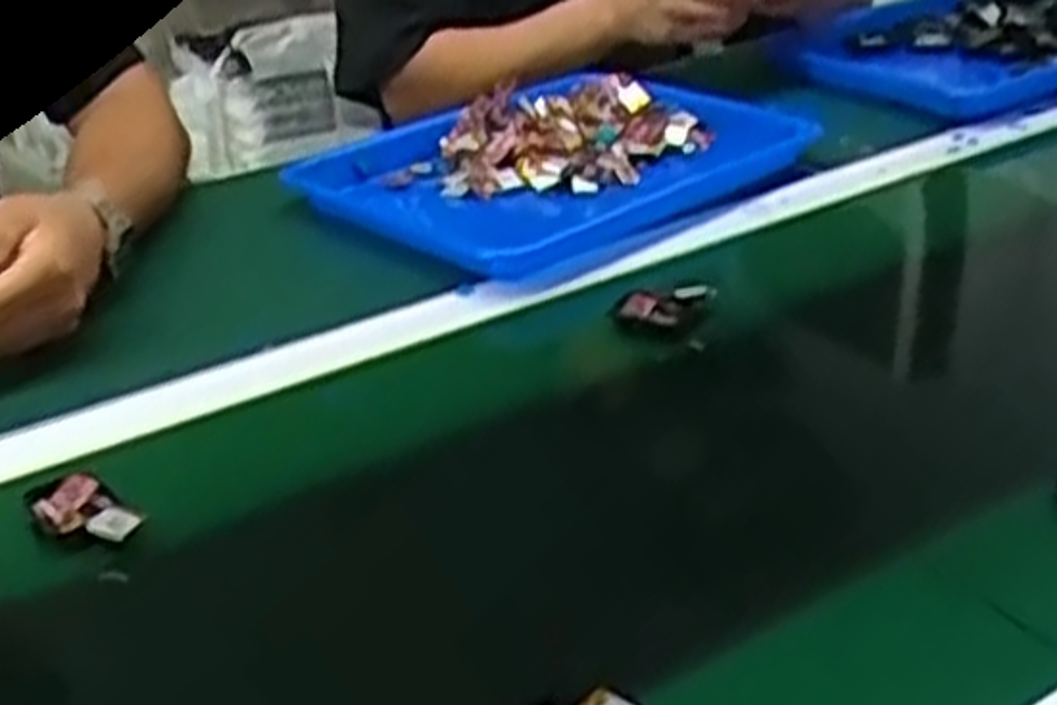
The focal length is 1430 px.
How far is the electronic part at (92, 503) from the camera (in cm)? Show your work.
Edges: (26, 504), (144, 517)
Actual span ~ 5.5 cm
Span in the image = sqrt((144 - 26)**2 + (517 - 504)**2) = 119 px
Distance = focal length * actual span / span in the image = 1430 * 5.5 / 119 = 66.1 cm
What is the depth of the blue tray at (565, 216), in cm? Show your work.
Edges: (307, 203), (817, 121)
Actual span ~ 37.3 cm
Span in the image = sqrt((817 - 307)**2 + (203 - 121)**2) = 517 px
Distance = focal length * actual span / span in the image = 1430 * 37.3 / 517 = 103.2 cm
